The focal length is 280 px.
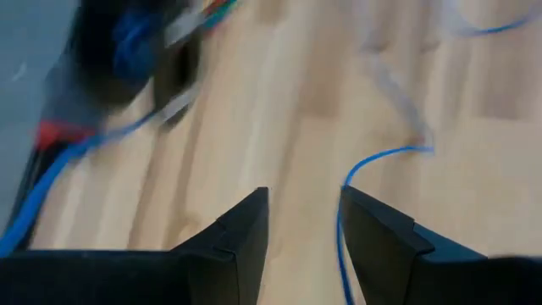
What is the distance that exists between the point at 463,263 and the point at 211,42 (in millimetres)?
386

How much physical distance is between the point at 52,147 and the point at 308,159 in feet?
1.042

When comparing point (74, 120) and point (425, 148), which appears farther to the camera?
point (74, 120)

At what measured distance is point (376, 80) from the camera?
31.8cm

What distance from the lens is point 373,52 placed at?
12.77 inches

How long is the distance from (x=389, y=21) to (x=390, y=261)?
34.1 centimetres

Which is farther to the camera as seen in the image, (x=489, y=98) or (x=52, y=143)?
(x=52, y=143)

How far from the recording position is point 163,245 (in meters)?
0.330

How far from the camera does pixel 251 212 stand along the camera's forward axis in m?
0.081

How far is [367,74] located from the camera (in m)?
0.321

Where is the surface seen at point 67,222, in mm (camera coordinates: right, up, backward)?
(-273, -89, -358)

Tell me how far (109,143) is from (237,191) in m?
0.194

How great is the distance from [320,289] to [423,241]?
258 millimetres

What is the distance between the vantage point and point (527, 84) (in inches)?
11.31

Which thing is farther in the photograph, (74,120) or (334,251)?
(74,120)

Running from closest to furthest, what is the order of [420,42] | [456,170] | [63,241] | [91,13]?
1. [456,170]
2. [420,42]
3. [63,241]
4. [91,13]

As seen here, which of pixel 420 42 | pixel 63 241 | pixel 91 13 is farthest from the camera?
pixel 91 13

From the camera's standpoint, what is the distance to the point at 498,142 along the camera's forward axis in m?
0.283

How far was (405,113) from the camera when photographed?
305 millimetres

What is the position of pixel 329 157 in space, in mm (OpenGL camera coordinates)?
(64, -2, -312)

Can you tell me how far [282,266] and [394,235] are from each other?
10.14 inches

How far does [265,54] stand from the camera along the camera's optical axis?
1.152 ft

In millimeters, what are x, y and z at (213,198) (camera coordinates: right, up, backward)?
(-71, -52, -328)
